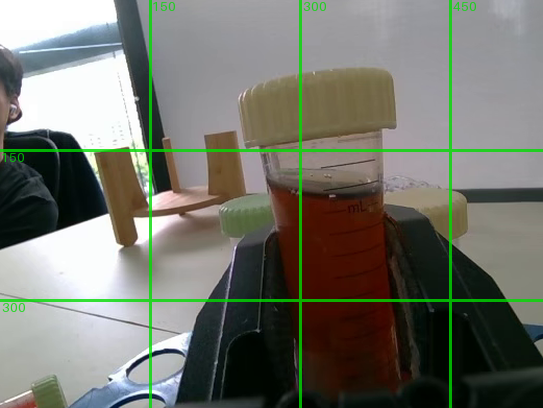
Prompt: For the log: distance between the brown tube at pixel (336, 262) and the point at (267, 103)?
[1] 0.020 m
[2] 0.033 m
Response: 2

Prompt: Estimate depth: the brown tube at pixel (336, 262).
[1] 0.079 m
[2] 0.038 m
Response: 1

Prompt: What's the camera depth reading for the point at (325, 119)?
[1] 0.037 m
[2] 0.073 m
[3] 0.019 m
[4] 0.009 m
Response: 2

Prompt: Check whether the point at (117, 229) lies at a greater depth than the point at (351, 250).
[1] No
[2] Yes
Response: 2

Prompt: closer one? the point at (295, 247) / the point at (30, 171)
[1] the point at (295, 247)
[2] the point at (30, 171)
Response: 1

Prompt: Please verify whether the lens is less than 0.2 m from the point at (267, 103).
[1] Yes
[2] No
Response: 1

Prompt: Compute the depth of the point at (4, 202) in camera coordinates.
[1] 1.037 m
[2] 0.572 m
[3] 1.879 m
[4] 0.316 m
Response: 1

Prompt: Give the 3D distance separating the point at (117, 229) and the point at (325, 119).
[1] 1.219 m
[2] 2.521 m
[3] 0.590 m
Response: 3

